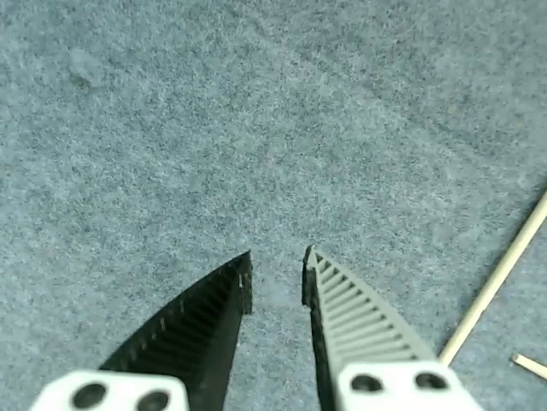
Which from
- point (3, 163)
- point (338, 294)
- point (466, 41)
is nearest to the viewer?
point (338, 294)

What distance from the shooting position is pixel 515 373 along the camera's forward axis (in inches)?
7.95

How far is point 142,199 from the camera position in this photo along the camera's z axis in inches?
7.95

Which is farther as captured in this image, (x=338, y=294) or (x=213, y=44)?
(x=213, y=44)

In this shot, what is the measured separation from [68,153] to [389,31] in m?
0.168

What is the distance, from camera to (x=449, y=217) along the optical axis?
0.190 m

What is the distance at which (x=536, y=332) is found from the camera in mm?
197

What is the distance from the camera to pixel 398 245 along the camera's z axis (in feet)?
0.640

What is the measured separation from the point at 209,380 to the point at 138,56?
0.524 ft

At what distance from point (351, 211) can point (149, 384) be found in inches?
5.49

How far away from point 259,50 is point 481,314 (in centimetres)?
17.1

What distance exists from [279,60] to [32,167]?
139 millimetres

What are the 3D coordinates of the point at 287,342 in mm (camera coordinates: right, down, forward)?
(8, 75, 211)

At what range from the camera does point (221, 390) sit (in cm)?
9.5

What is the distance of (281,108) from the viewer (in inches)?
7.35

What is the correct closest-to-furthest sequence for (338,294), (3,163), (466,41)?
(338,294) < (466,41) < (3,163)

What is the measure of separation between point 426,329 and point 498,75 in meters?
0.128

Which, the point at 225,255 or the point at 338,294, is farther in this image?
the point at 225,255

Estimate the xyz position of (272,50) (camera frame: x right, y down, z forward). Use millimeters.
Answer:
(-1, -73, 182)

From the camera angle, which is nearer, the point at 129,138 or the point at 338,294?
the point at 338,294

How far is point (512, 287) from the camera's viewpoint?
0.194 meters

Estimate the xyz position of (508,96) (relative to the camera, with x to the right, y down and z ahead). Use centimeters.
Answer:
(10.7, -4.9, 17.7)

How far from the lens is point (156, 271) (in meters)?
0.209
